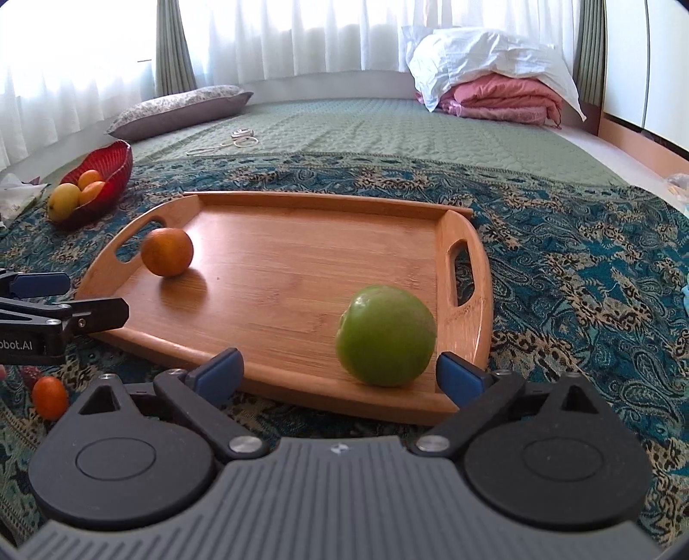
From this vantage point, how far off is the green apple located at column 385, row 335, in inches?
6.2 inches
Which of the spot at pixel column 454, row 43 and the spot at pixel column 256, row 81 is at the front, depth-wise?
the spot at pixel column 454, row 43
Depth reading at the spot at pixel column 493, row 244, in inches?
12.2 inches
Give the range difference of the spot at pixel column 223, row 75 relative to the spot at pixel column 399, row 42. I need it in inches.
9.0 inches
Give the depth of the spot at pixel column 524, row 413 relative to the camera. I need it in inches.
2.9 inches
What's the camera depth reading for the spot at pixel column 566, row 399, in inches?
2.6 inches
Can you estimate how far the green apple located at column 385, row 335 is from the spot at pixel column 223, row 75, in inches?
72.8 inches
